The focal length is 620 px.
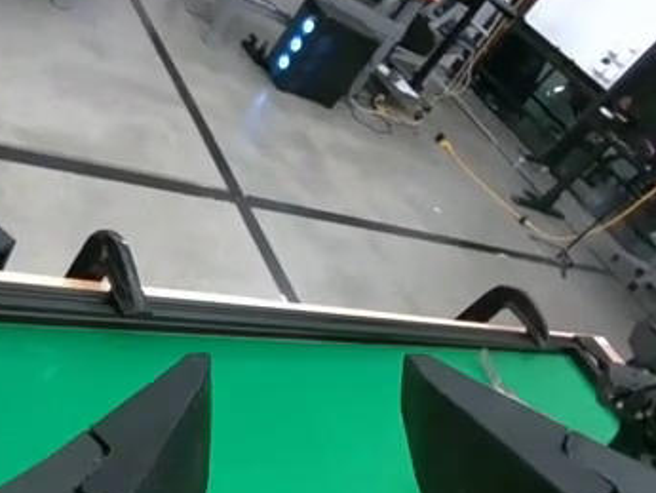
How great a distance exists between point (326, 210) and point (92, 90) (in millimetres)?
1080

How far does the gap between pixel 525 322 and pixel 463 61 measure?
15.352 ft

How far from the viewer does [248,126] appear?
286.8 centimetres

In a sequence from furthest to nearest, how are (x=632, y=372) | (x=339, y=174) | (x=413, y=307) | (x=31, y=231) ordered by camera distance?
(x=339, y=174)
(x=413, y=307)
(x=31, y=231)
(x=632, y=372)

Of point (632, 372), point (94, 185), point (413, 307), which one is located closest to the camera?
point (632, 372)

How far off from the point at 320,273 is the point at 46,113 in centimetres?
112.0

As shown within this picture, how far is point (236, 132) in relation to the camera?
2.77 m

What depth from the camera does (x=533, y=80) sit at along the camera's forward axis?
5432 millimetres

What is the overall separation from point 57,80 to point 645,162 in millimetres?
3560

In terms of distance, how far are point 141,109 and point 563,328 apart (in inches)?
94.86

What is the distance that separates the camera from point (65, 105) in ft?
6.92

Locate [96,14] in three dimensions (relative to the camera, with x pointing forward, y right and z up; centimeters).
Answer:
(277.5, -107.5, 107.4)

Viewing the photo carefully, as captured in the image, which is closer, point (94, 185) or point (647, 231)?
point (94, 185)

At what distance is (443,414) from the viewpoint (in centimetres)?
8.9

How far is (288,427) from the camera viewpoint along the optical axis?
461mm

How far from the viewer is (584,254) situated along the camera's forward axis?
465.8 centimetres

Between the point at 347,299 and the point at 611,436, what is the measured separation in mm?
1532

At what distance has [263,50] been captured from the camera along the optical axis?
3.52m

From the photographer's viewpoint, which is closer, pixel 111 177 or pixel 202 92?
pixel 111 177

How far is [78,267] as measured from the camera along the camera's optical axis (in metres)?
0.45

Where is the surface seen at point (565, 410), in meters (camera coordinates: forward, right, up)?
(0.772, 0.283, -0.198)

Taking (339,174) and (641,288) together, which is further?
(641,288)

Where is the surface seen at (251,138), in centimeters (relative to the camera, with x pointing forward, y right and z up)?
(281.2, -35.4, 49.3)
